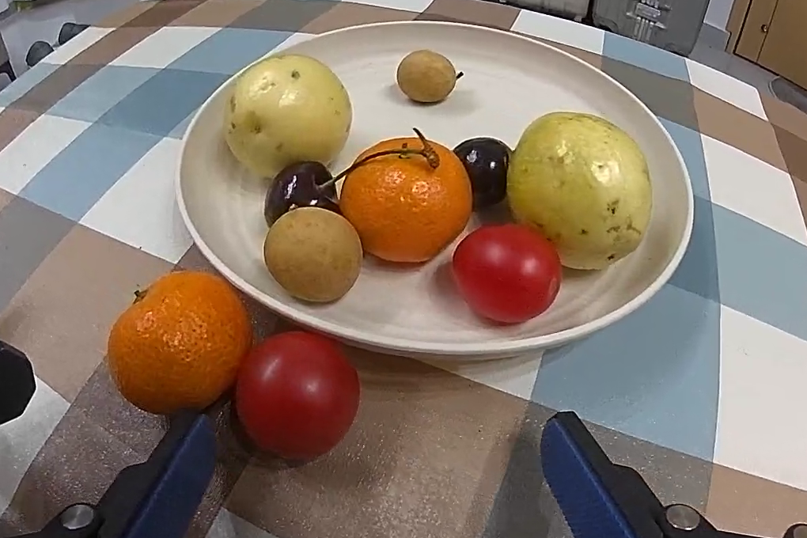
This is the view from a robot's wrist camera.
[request] How much is the width of the loose tomato at pixel (x=297, y=392) in mm?
[reply] about 34 mm
[request] open gripper how much for the red tomato at pixel (x=508, y=270) in mm?
[reply] about 34 mm
[request] Depth-wise, which is further back, the red tomato at pixel (x=508, y=270) or the white plate?
[reply] the white plate
